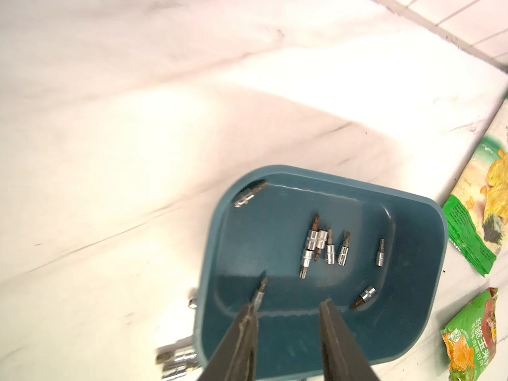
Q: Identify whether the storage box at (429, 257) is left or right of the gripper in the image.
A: right
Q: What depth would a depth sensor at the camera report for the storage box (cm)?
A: 23.1 cm
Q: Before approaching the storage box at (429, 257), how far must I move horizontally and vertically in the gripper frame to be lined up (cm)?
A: right 16.5 cm, then down 7.8 cm
